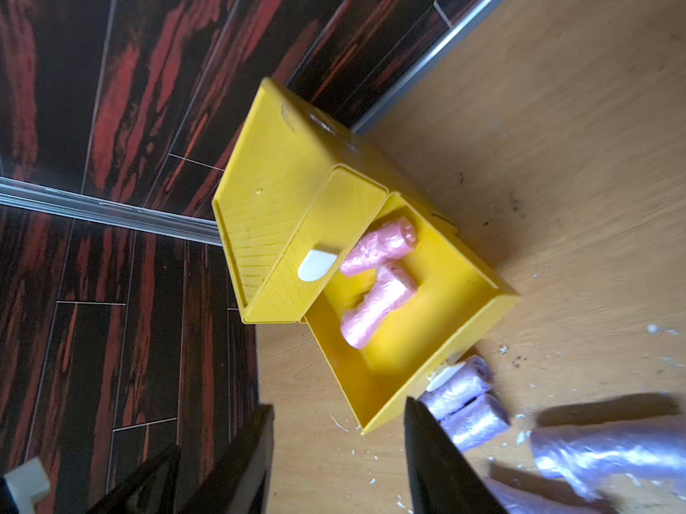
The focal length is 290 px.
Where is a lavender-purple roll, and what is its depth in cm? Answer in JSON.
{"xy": [653, 448], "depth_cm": 20.9}
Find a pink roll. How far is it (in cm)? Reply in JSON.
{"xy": [393, 290], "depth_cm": 30.3}
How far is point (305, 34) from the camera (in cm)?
40.5
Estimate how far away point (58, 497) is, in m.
0.47
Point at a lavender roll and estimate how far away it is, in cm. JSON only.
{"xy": [479, 422], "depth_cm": 29.7}
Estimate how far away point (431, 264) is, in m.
0.31
